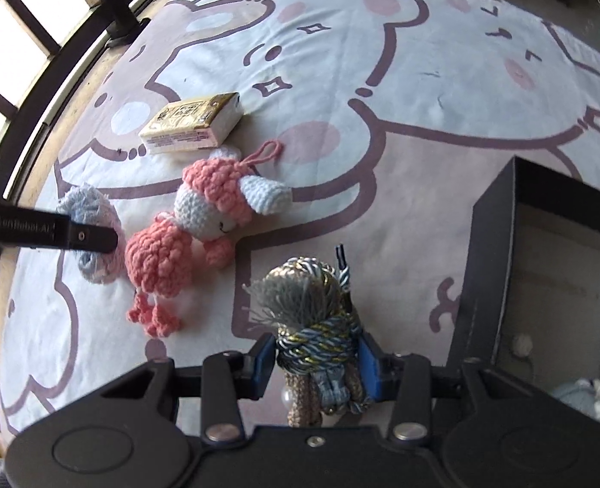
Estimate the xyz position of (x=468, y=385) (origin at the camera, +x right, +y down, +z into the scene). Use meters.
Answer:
(0.044, 0.037, 0.069)

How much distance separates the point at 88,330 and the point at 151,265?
0.125 metres

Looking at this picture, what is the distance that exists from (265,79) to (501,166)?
0.719ft

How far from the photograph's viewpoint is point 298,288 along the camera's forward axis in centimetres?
12.9

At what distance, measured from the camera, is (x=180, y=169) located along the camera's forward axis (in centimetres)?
25.3

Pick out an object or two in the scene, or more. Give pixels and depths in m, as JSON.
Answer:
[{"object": "yellow tissue pack", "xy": [192, 124], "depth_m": 0.217}, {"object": "open black box", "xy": [561, 289], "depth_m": 0.170}]

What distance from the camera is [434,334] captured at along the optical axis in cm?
18.2

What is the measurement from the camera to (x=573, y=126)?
20.9 cm

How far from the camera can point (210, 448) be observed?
50 mm

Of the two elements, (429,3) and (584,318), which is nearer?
(584,318)

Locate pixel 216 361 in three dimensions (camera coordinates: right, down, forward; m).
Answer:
(-0.025, 0.034, 0.088)

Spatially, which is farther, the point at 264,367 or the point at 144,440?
the point at 264,367

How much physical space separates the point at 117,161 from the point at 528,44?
474mm

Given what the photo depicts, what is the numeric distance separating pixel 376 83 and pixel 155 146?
19.6cm

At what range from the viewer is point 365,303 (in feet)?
0.642

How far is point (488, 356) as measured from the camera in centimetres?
11.6

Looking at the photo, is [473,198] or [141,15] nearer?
[473,198]

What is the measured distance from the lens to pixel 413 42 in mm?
263
